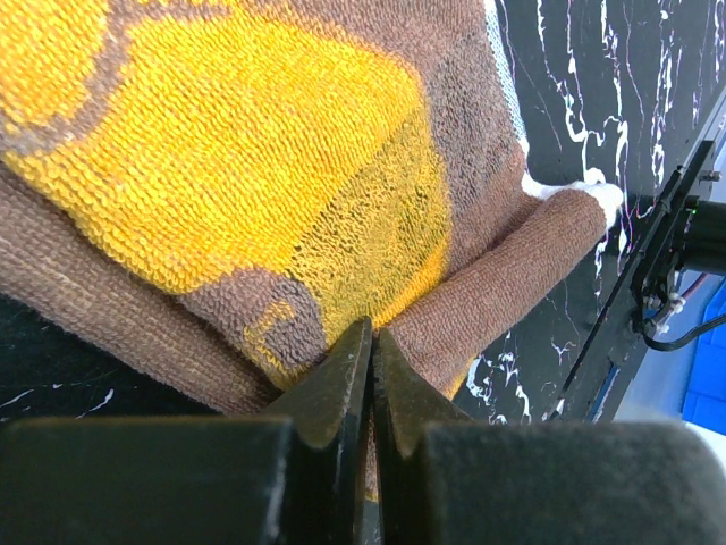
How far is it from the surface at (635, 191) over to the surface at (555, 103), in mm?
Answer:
About 152 mm.
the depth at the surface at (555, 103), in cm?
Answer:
It's 22.2 cm away.
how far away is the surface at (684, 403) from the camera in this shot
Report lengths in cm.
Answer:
Its depth is about 70.8 cm.
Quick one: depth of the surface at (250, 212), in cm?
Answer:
The depth is 9.9 cm.
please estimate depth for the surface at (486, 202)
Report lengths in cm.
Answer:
16.9 cm.
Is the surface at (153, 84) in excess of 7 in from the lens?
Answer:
No
